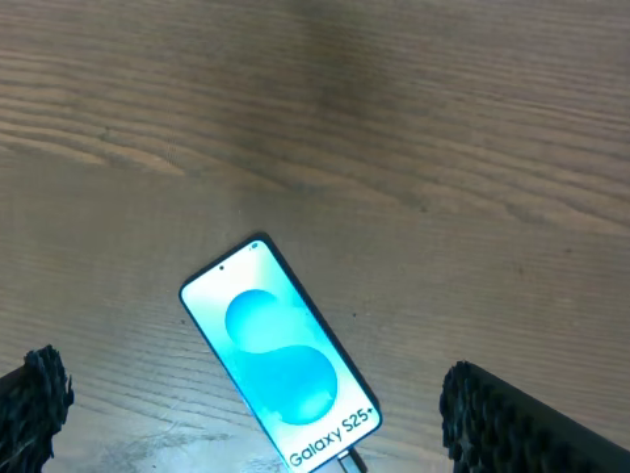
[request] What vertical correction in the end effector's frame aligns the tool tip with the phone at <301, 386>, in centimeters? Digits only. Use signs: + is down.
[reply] +15.1
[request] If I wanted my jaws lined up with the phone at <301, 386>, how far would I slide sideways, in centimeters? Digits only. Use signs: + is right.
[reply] +3.3
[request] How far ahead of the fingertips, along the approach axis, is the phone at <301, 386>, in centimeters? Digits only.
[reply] 14.9
